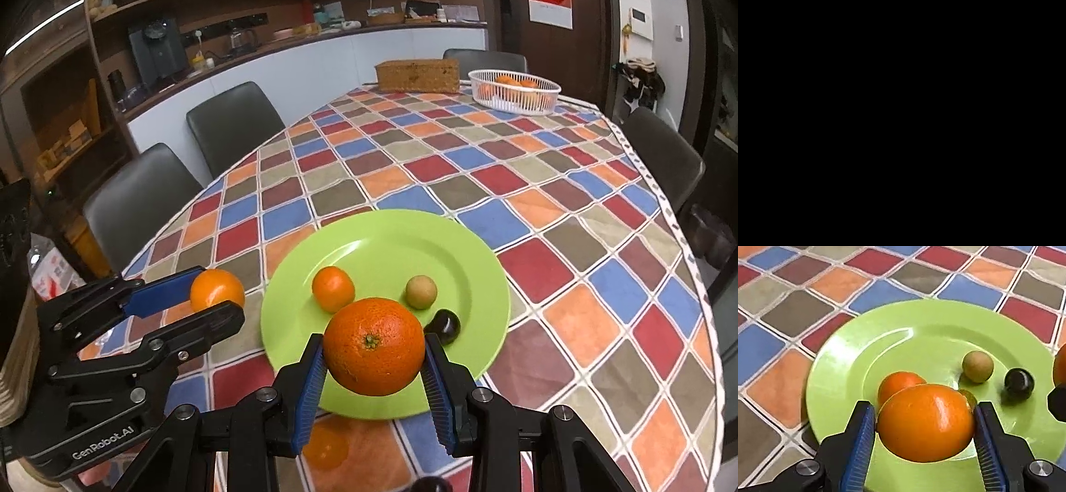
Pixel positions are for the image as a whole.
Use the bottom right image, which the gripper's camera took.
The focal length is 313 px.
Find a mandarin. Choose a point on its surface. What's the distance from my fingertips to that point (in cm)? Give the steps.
Where the fingertips would meet: at (923, 412), depth ≈ 13.1 cm
Mandarin: at (924, 424), depth ≈ 10.4 cm
Forward = object depth − fingertip depth = 10.4 − 13.1 = -2.7 cm
Right of the fingertips ≈ 0.1 cm
Down from the fingertips ≈ -0.3 cm
Total distance = √(forward² + right² + down²) = √((-2.7)² + 0.1² + (-0.3)²) = 2.7 cm
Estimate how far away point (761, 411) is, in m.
0.232
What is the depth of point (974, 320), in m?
0.319
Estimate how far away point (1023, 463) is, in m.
0.081
